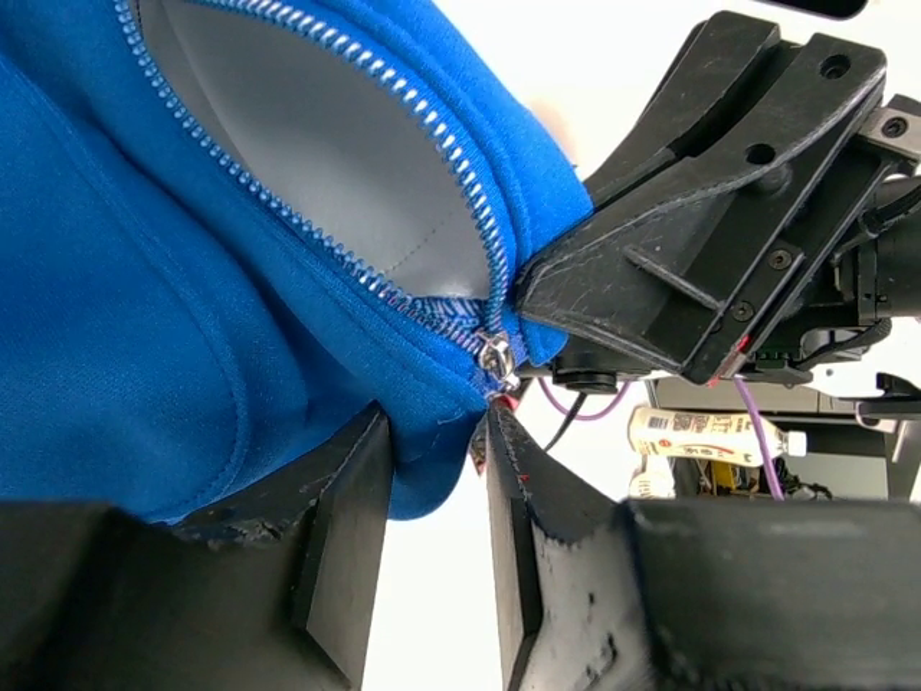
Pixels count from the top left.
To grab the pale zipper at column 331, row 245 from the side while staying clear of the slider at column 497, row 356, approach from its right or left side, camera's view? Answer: left
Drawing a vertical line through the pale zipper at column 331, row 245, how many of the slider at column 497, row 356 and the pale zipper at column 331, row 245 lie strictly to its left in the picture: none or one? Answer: none
